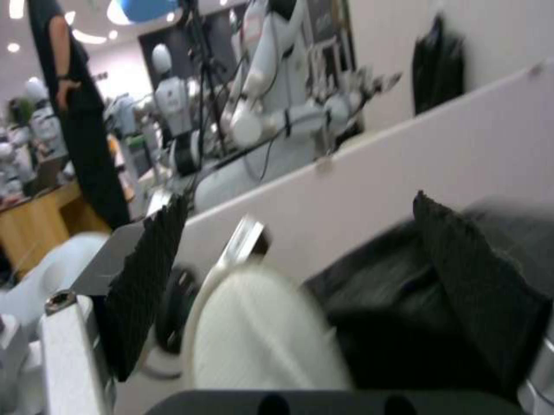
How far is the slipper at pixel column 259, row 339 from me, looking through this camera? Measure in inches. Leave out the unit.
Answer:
8
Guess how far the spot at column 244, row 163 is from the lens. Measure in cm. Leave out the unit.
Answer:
110
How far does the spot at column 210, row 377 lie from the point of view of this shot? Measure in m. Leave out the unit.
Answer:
0.20
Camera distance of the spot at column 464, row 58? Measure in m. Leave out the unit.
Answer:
1.20
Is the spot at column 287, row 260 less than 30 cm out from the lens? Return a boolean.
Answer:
False
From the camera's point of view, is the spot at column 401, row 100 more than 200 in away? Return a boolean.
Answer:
False
